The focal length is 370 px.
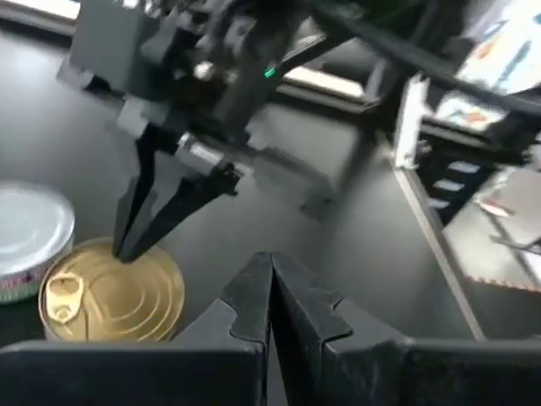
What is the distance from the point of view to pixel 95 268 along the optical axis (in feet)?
0.724

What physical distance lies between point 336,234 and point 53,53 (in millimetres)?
452

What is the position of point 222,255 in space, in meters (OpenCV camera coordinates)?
(-0.042, 0.045, 0.310)

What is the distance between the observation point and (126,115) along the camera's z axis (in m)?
0.188

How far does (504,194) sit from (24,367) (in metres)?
3.017

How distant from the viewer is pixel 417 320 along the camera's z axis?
0.326 metres

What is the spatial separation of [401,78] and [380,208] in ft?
0.815

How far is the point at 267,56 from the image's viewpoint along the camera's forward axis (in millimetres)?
185

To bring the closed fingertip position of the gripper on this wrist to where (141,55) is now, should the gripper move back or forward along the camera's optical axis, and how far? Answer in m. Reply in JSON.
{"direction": "forward", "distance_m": 0.031}

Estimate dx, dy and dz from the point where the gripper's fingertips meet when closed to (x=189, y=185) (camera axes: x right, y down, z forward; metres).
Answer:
(-0.044, -0.029, 0.082)

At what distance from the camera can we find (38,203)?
248 millimetres

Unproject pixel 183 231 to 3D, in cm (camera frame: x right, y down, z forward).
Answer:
(-7.7, 2.5, 31.6)

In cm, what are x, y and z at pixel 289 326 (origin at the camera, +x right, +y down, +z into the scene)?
(0.4, 2.7, 8.0)

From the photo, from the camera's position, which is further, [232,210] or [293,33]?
[232,210]

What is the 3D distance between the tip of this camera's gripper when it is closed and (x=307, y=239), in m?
0.252

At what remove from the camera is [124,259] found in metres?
0.205

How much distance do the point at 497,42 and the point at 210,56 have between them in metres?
3.207

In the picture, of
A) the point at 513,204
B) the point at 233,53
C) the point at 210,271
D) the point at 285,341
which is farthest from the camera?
the point at 513,204

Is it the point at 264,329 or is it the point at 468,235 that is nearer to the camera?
the point at 264,329

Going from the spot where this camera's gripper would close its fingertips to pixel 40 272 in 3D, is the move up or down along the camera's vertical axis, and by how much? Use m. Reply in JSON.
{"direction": "down", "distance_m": 0.025}

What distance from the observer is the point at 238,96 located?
0.182 metres

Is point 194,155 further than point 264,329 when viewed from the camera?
Yes

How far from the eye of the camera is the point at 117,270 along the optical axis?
223 millimetres

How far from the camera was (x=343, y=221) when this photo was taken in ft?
1.309

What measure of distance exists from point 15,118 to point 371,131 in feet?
1.613

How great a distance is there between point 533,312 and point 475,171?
1.467 m

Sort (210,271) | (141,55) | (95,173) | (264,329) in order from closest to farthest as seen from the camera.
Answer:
(264,329) → (141,55) → (210,271) → (95,173)
